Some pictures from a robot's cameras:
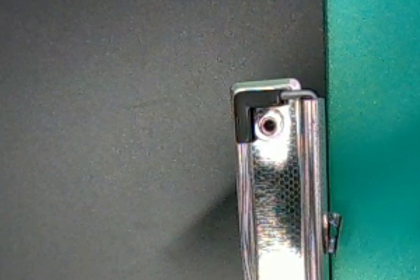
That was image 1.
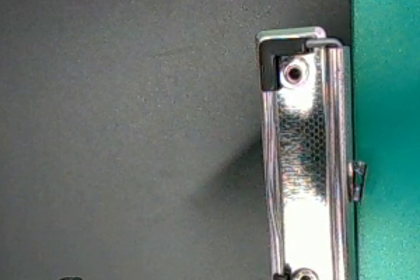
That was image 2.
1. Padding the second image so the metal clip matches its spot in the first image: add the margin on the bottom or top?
top
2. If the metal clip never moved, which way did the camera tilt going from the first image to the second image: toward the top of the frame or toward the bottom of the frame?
toward the bottom of the frame
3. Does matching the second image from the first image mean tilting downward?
yes
